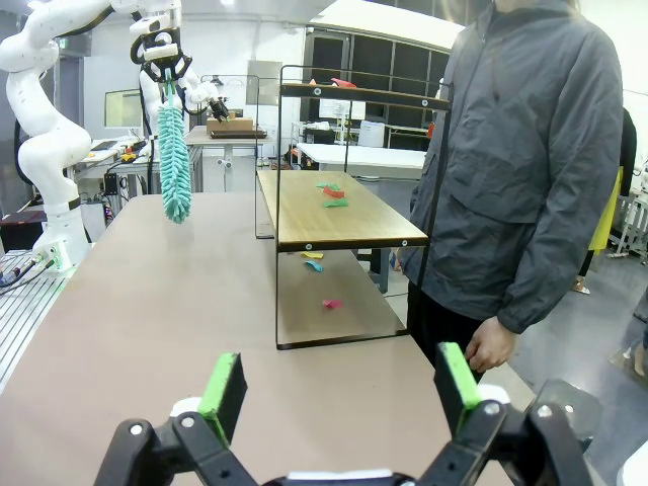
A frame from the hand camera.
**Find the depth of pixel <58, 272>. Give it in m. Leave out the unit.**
0.847

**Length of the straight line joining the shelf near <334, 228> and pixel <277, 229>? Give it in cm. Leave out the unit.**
7.7

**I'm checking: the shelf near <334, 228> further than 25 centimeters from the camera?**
Yes.

